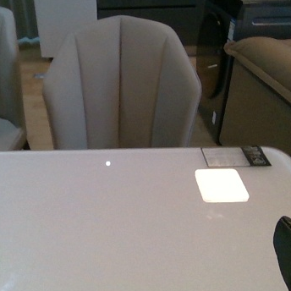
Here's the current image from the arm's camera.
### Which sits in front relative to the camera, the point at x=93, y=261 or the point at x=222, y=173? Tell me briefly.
That would be the point at x=93, y=261.

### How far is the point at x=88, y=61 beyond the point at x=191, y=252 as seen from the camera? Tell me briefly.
Estimated 0.49 m.

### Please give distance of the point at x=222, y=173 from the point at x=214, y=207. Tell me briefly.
Approximately 0.11 m.

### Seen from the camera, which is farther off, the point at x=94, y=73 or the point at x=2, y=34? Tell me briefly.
Looks like the point at x=2, y=34.

